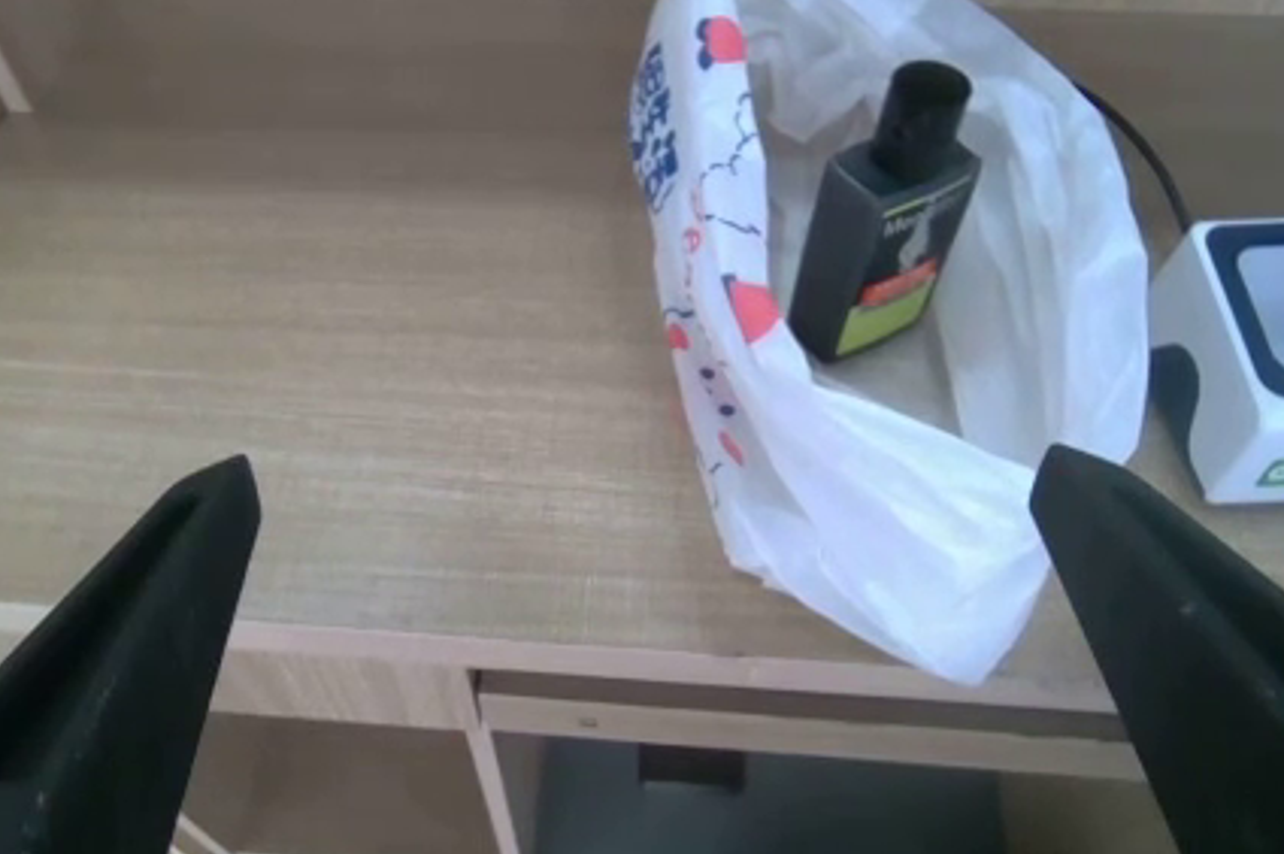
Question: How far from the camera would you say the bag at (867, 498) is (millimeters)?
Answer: 300

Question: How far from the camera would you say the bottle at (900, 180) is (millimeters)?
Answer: 366

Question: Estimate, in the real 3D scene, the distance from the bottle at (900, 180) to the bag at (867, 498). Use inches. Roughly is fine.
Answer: 6

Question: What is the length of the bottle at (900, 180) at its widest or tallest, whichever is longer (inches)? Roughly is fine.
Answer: 5

